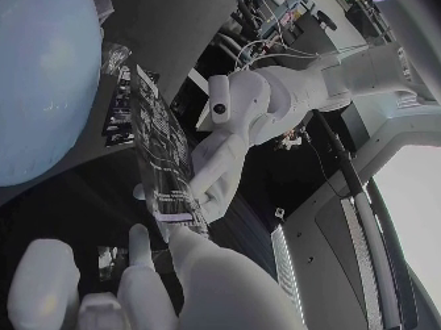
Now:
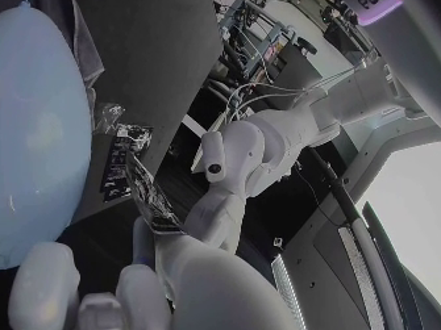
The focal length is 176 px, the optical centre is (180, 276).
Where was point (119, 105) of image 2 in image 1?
[125, 47]
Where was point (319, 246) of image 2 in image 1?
[320, 222]
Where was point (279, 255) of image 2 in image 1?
[280, 226]
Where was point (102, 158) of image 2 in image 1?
[105, 99]
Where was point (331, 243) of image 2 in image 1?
[332, 219]
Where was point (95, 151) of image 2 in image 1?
[99, 92]
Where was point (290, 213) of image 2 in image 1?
[294, 185]
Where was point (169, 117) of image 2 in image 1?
[175, 65]
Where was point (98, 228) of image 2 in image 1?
[97, 177]
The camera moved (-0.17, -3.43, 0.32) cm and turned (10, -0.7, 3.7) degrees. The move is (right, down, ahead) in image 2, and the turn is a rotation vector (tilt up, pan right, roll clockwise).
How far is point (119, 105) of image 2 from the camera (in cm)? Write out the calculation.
Match in image 1: (125, 47)
Lens distortion: too large to triangulate
Depth by eye: about 30.7 cm
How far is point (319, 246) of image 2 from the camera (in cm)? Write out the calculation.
Match in image 1: (320, 222)
Lens distortion: too large to triangulate
Depth by eye: about 190.5 cm
